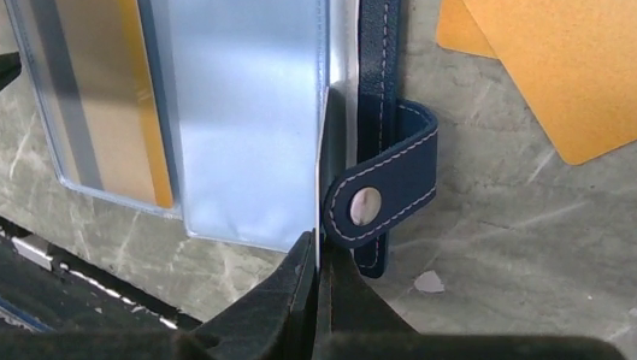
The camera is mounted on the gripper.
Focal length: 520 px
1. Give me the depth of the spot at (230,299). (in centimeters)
22.4 cm
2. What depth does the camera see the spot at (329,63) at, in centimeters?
14.8 cm
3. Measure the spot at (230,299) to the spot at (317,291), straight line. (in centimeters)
13.1 cm
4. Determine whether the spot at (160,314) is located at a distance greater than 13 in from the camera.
no
